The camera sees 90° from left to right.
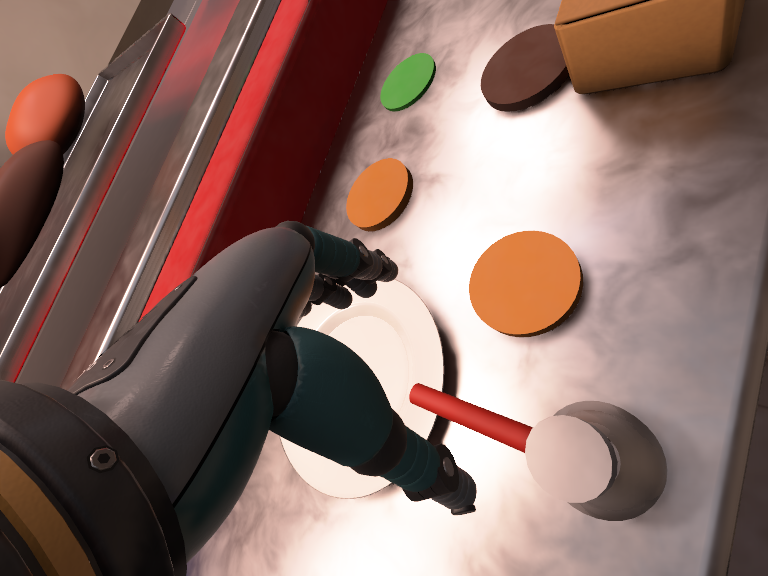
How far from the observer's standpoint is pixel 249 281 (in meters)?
0.103

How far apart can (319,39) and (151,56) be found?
12.83 inches

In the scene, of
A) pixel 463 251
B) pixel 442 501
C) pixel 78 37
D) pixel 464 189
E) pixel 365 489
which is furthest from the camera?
pixel 78 37

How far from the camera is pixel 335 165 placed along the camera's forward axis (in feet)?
2.159

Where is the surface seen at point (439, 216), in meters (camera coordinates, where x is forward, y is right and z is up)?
(0.484, 0.070, 0.090)

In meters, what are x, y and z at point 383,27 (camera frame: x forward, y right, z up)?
(0.713, -0.001, 0.481)

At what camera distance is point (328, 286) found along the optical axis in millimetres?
218

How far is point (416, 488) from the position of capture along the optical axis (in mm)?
135

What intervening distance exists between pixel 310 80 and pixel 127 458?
0.770 metres

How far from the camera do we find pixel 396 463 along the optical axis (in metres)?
0.122

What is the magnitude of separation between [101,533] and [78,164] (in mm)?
1211

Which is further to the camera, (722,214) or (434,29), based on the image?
(434,29)

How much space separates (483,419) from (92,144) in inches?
44.16

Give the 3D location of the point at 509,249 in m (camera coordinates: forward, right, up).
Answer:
(0.397, 0.129, 0.040)

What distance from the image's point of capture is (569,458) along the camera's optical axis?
21.0 centimetres

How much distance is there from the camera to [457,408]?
25.9cm

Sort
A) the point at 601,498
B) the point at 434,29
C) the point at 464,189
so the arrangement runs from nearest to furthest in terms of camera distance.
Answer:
1. the point at 601,498
2. the point at 464,189
3. the point at 434,29

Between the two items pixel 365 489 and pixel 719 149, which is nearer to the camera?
pixel 719 149

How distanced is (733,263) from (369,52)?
2.164ft

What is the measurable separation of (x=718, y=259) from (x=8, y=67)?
3237mm

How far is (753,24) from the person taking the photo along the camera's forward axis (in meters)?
0.342

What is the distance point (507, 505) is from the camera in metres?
0.333
